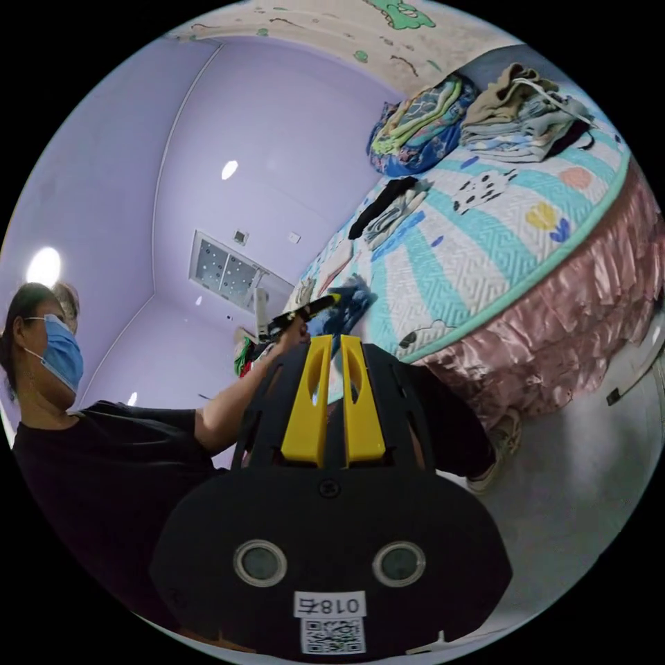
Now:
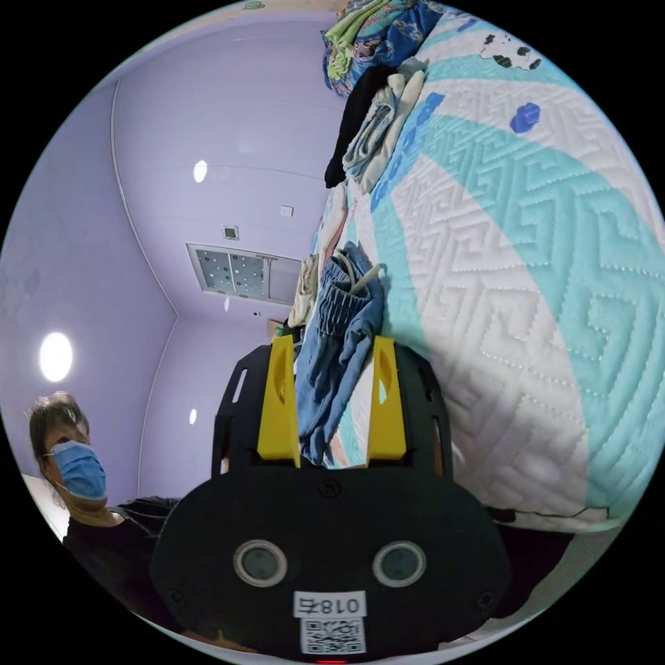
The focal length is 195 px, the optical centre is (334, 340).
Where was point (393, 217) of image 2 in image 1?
[383, 270]
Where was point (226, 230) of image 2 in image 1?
[238, 233]
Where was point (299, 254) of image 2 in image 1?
[288, 276]
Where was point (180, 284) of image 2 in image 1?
[171, 264]
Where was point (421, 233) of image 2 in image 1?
[392, 274]
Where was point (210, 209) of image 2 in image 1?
[232, 210]
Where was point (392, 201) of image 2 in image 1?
[384, 261]
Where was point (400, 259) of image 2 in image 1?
[382, 282]
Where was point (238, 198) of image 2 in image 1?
[259, 211]
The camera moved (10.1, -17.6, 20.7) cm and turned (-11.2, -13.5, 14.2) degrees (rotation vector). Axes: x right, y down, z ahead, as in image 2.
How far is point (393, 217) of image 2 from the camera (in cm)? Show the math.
Same point in image 1: (383, 270)
Lens distortion: too large to triangulate
Depth ≈ 18.5 cm
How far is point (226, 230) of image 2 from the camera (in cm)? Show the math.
Same point in image 1: (238, 233)
Lens distortion: too large to triangulate
Depth ≈ 139.8 cm
